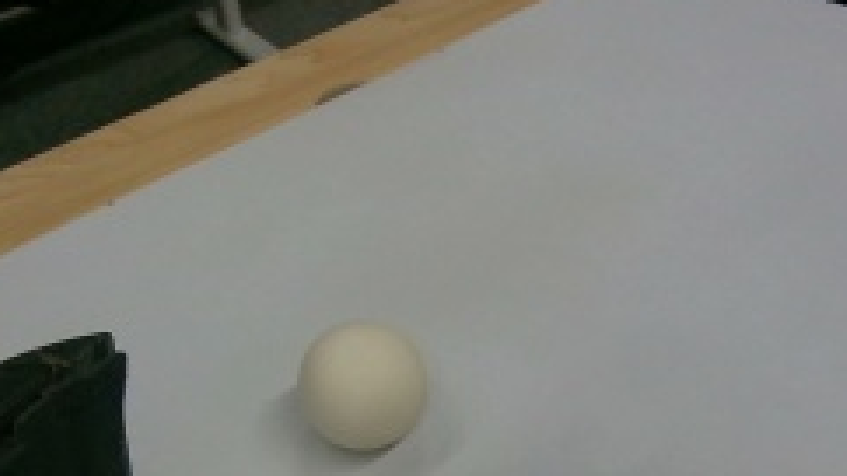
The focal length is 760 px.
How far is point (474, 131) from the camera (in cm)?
36.4
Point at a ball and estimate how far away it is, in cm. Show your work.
Location: (365, 386)
Edge pixels: (364, 323), (364, 453)
Size in the image = 453 - 323 = 130 px
Actual size ≈ 3.9 cm
Depth = focal length · actual size / size in the image = 760 · 3.9 / 130 = 22.8 cm
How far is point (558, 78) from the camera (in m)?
0.40
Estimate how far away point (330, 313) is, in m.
0.28
